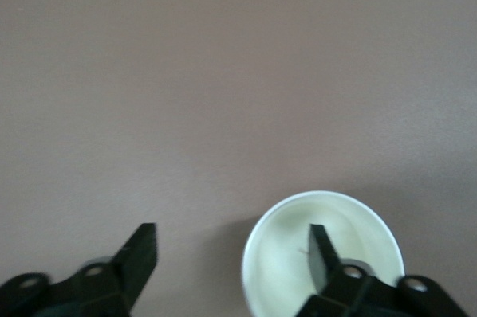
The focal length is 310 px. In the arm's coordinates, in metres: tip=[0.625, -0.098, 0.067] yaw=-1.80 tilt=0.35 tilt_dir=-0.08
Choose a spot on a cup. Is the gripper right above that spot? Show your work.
Cup: at (289, 252)
Going straight down, the gripper lands at: (243, 235)
Gap right in the picture ≈ 0.034 m
Gap up in the picture ≈ -0.012 m
Picture right, in the arm's axes = (cos(yaw), sin(yaw)) = (cos(-1.80), sin(-1.80)) = (-0.227, -0.974)
Picture up, in the arm's axes = (-sin(yaw), cos(yaw)) = (0.974, -0.227)
Move = gap right × picture right + gap up × picture up = 0.034 × (-0.227, -0.974) + (-0.012) × (0.974, -0.227) = (-0.019, -0.030) m
New position = tip + move = (0.625, -0.098) + (-0.019, -0.030) = (0.606, -0.128) m
Length of the move = √((-0.019)² + (-0.030)²) = 0.036 m
Lined up (within 0.02 m)? 0.036 ≥ 0.02, so no
